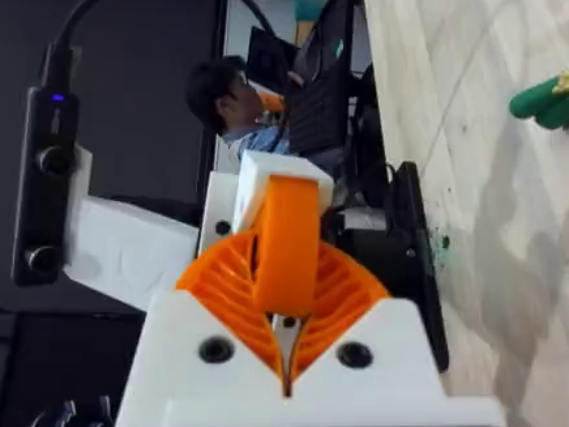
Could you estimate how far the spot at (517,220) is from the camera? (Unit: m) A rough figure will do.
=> Depth: 0.31 meters.
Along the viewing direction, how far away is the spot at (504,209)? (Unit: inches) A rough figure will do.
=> I'd say 13 inches.
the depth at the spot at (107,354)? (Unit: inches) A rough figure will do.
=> It's 78 inches away.
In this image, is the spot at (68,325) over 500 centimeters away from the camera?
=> no
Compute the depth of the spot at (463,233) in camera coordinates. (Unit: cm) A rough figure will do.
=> I'd say 38 centimeters.
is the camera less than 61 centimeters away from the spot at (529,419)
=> yes
